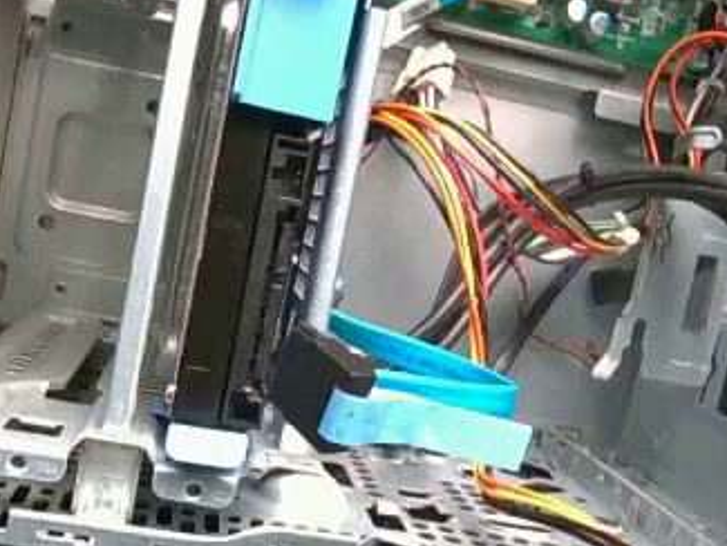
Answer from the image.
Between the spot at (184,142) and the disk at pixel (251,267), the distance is 0.03 m.
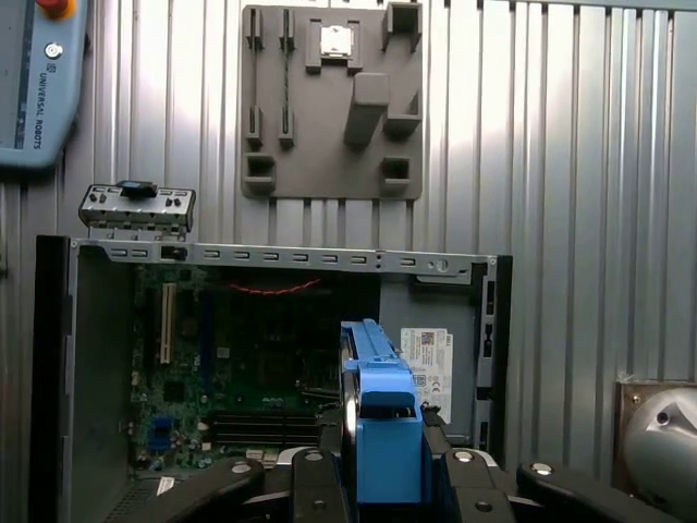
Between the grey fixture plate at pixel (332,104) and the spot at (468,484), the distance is 0.46 m.
